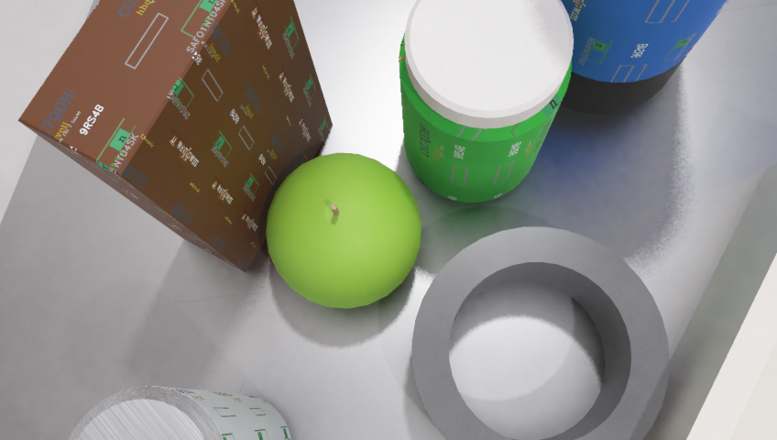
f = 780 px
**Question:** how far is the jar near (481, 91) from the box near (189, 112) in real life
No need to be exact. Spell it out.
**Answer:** four inches

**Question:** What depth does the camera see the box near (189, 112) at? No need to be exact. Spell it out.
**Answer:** ten inches

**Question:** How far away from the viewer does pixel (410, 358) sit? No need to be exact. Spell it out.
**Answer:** fifteen inches

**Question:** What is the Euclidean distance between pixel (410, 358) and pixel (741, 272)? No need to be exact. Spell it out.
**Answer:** six inches

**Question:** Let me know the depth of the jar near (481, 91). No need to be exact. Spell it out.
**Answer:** eleven inches

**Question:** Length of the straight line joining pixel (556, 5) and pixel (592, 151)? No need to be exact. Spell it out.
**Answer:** five inches

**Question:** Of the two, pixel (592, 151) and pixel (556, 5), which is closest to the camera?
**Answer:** pixel (556, 5)

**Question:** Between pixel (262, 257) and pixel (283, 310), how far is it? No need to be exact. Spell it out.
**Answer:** one inch

